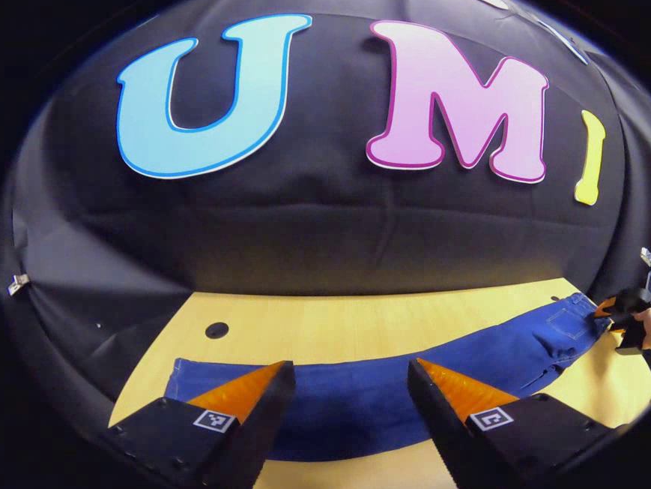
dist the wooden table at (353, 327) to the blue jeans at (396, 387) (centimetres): 17
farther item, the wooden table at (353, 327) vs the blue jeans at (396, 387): wooden table
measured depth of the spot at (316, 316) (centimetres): 49
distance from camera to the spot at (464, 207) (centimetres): 37
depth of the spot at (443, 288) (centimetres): 51
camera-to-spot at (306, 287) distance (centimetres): 51
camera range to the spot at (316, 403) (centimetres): 29
